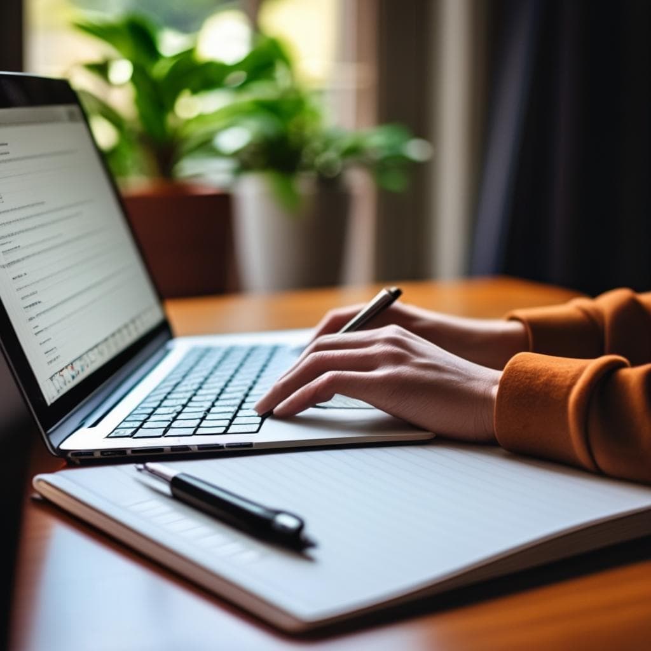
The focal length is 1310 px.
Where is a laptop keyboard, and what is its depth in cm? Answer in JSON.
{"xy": [208, 394], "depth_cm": 99.5}
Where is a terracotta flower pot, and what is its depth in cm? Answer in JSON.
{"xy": [184, 237], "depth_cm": 189.1}
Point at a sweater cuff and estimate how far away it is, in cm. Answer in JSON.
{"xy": [549, 406], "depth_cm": 86.8}
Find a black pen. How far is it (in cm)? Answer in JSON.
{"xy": [233, 508], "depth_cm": 77.1}
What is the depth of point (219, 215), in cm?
195.1
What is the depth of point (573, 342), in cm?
110.6
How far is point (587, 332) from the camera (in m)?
1.115
